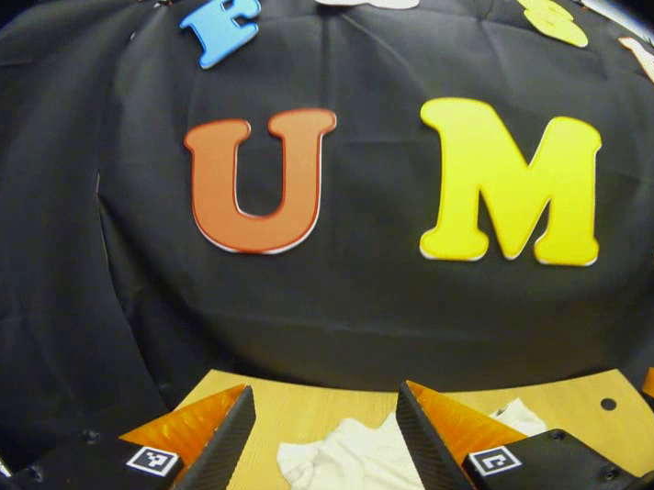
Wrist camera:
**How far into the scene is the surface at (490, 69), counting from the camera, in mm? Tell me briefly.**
The surface at (490, 69) lies at roughly 445 mm from the camera.

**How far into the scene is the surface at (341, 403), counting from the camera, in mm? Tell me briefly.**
The surface at (341, 403) lies at roughly 527 mm from the camera.

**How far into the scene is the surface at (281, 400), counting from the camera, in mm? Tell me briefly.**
The surface at (281, 400) lies at roughly 534 mm from the camera.

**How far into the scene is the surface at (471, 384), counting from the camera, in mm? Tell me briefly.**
The surface at (471, 384) lies at roughly 533 mm from the camera.

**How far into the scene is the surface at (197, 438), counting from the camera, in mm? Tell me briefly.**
The surface at (197, 438) lies at roughly 77 mm from the camera.

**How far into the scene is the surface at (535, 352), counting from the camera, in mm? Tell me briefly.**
The surface at (535, 352) lies at roughly 514 mm from the camera.

